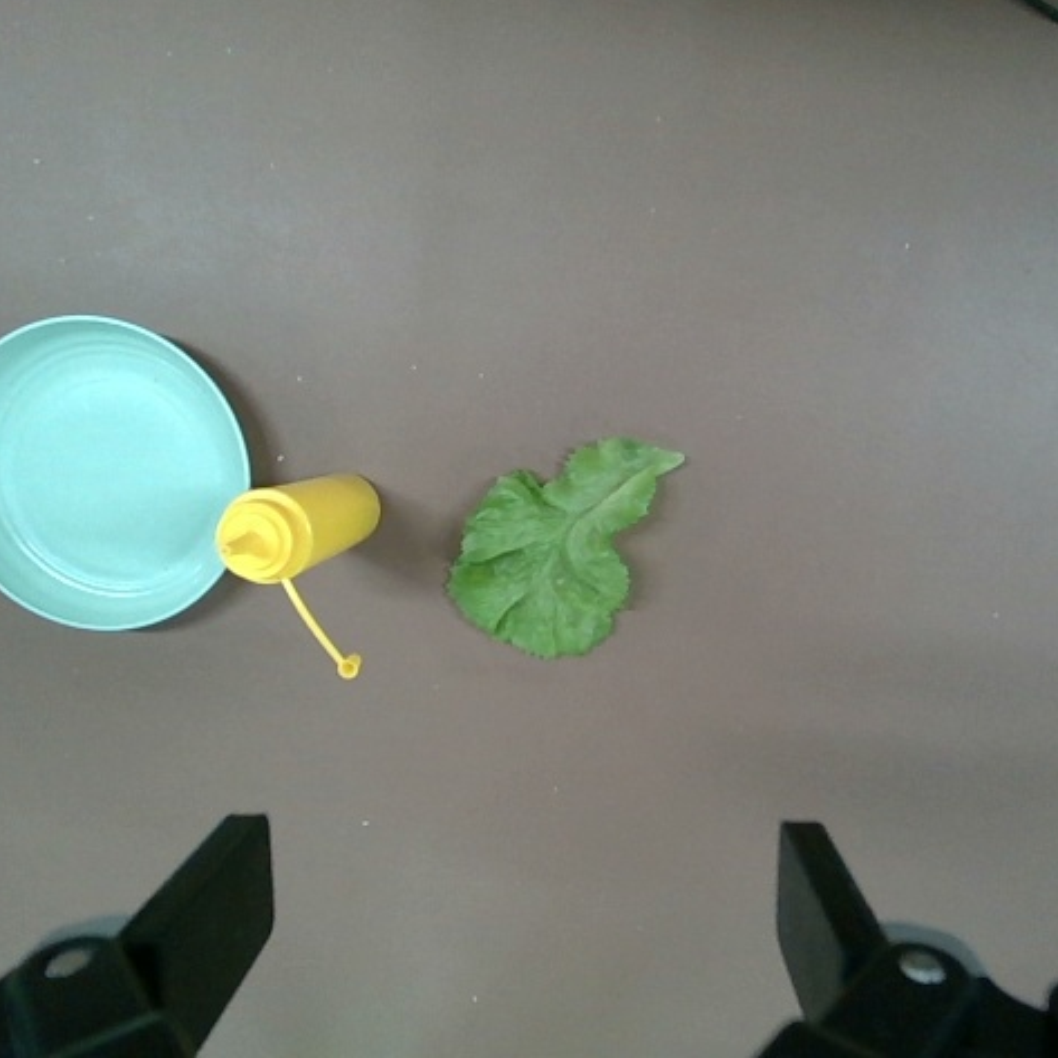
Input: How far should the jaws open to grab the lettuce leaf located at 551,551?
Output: approximately 9.9 centimeters
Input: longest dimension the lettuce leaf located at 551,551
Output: approximately 14.1 centimeters
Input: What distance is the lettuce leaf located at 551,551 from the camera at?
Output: approximately 55.4 centimeters
